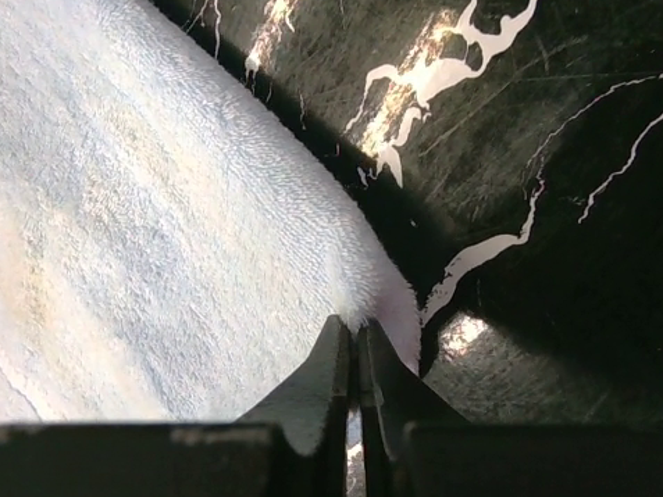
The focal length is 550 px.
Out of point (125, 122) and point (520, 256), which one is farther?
point (125, 122)

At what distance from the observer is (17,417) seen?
1.021 ft

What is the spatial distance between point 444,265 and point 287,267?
0.049 metres

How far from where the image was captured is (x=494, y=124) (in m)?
0.136

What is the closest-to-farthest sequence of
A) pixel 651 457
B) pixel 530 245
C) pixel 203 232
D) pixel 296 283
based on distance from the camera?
pixel 651 457 → pixel 530 245 → pixel 296 283 → pixel 203 232

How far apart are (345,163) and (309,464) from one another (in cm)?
12.8

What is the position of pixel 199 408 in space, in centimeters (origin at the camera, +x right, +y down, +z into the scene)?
(-5.2, 6.3, 21.6)

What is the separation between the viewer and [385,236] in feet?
0.536

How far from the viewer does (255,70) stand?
17.5cm

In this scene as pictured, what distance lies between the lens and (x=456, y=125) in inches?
5.56

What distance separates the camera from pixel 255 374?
19.3 centimetres

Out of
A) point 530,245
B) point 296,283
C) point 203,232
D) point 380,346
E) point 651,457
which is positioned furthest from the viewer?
point 203,232

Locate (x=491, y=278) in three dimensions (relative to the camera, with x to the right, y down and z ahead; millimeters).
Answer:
(44, 8, 147)

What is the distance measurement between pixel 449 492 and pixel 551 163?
11.5 centimetres

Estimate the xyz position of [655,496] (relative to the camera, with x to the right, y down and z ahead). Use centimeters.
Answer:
(1.9, 1.4, 3.0)

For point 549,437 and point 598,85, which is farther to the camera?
point 598,85

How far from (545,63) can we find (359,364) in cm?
8.2

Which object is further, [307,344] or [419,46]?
[307,344]

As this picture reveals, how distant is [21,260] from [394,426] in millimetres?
252

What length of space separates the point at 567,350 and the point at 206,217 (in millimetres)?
123

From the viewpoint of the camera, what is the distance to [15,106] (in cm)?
24.3

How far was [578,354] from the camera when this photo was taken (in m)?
0.138

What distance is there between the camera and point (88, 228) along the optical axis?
0.765 feet
